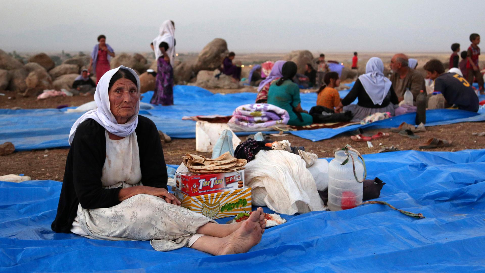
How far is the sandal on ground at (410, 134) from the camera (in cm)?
570.3
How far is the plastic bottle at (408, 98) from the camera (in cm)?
693.4
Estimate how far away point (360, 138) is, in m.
5.621
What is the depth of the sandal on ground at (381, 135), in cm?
567.2
